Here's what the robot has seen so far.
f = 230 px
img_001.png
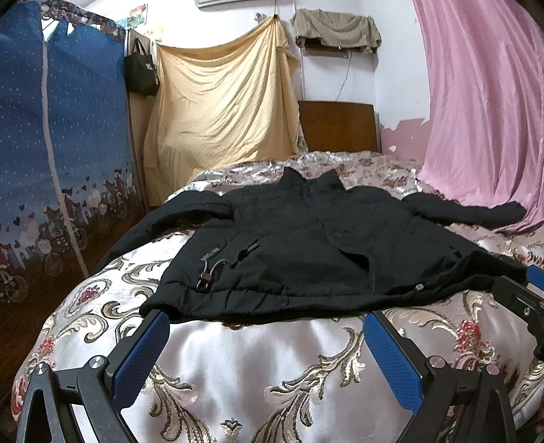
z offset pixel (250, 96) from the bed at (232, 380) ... 146.8 centimetres.
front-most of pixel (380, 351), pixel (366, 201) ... Pixel (380, 351).
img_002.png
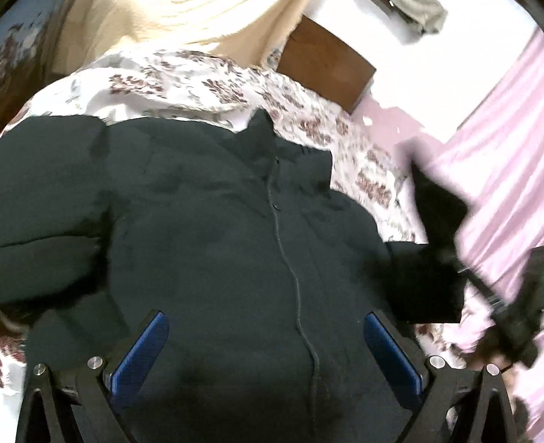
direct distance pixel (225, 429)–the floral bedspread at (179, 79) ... 67.8 centimetres.
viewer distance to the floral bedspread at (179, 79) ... 49.4 centimetres.
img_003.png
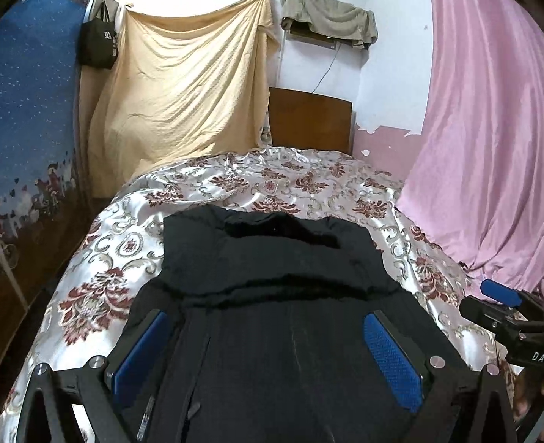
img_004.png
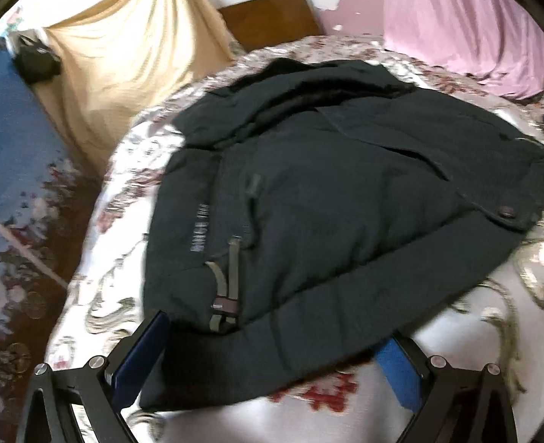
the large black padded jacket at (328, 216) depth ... 12.3 centimetres.
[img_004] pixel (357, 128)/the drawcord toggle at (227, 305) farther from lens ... Pixel (357, 128).
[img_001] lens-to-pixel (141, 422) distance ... 8.8 centimetres.
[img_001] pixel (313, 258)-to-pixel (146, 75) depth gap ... 91.2 centimetres.
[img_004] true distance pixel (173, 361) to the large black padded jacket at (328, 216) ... 11.0 centimetres.
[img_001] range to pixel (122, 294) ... 21.9 centimetres.
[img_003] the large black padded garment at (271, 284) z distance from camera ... 36.8 centimetres.
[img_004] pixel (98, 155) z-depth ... 109.1 centimetres.
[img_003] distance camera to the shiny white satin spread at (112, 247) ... 43.0 centimetres.
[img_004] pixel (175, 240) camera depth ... 17.3 centimetres.
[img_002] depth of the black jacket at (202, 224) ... 24.7 centimetres.
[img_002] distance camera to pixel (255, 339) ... 19.7 centimetres.
